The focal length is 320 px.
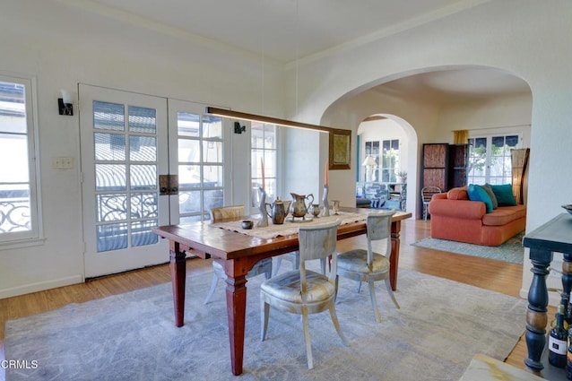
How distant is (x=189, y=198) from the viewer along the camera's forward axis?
4090 millimetres

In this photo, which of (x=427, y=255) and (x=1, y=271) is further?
(x=427, y=255)

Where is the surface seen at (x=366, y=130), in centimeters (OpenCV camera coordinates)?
(255, -190, 1010)

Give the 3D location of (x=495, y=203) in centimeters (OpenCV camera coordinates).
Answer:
(364, 23, 553)

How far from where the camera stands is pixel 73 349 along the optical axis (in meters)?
2.10

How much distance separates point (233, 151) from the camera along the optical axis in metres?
4.46

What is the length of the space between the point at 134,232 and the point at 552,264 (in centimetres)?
411

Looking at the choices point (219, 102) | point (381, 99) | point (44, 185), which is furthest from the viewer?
point (381, 99)

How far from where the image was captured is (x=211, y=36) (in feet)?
12.8

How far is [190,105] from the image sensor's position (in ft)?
13.2

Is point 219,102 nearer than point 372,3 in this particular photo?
No

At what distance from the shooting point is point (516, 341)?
86.1 inches

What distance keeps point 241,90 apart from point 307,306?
3476 mm

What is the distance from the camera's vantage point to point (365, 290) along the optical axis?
10.2 feet

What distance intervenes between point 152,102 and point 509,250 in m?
5.23

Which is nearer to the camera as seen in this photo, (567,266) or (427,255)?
(567,266)

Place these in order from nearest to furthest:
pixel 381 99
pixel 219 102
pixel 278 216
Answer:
pixel 278 216 < pixel 219 102 < pixel 381 99

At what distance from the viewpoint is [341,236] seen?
254 centimetres

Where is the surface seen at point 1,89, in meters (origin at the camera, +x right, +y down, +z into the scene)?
(-2.54, -0.90, 2.83)

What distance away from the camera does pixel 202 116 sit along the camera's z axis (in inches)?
163

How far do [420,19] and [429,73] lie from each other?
195 cm

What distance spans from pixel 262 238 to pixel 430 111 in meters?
6.98

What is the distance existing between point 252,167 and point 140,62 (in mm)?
1947
